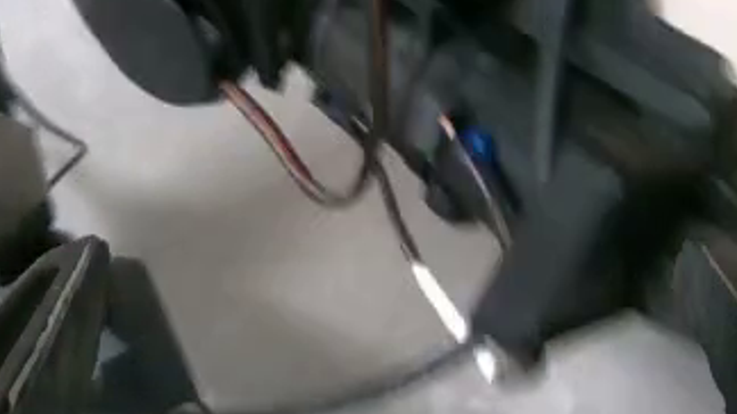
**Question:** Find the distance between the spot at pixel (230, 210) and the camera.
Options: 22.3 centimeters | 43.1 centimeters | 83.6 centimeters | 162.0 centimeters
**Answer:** 83.6 centimeters

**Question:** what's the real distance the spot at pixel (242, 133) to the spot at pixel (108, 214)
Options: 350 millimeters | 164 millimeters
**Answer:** 164 millimeters

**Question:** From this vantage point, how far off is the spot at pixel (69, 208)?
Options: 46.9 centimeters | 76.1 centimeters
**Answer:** 76.1 centimeters

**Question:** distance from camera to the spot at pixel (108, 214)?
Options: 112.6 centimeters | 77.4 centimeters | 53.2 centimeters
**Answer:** 77.4 centimeters

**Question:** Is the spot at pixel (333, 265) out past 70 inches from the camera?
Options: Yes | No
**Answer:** No

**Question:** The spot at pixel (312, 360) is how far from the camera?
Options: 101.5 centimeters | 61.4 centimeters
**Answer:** 101.5 centimeters

